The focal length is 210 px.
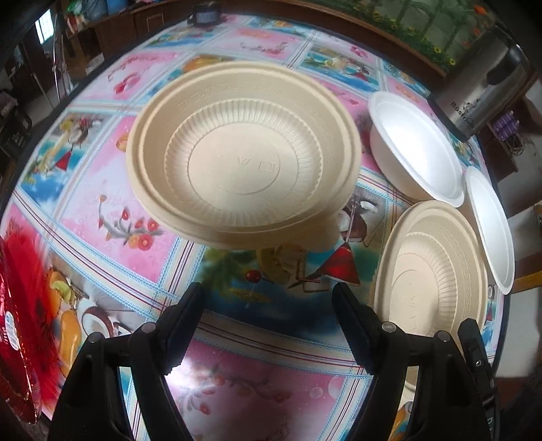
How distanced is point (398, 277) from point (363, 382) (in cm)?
8.6

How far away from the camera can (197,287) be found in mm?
105

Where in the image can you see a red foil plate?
[20, 326]

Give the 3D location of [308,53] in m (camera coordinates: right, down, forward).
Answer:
(0.062, -0.275, 0.236)

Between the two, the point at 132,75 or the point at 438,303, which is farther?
the point at 132,75

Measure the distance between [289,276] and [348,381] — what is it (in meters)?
0.09

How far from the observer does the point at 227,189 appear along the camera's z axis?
0.14 meters

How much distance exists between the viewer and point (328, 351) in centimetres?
12.0

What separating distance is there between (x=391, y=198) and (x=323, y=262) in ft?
0.31

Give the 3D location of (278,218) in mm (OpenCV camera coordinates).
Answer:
(6, -7, 139)

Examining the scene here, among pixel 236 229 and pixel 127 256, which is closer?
pixel 236 229

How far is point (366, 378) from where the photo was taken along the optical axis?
116mm

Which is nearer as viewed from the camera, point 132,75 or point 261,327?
point 261,327

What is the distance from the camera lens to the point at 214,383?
0.10 metres

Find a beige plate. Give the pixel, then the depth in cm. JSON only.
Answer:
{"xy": [437, 271], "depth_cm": 14.1}

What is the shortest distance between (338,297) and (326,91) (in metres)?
0.14

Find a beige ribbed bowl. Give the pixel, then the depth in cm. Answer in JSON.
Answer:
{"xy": [242, 159], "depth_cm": 15.1}

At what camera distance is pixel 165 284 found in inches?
4.70

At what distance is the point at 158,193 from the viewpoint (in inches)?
3.76

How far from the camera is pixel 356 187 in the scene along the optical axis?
16.1 cm
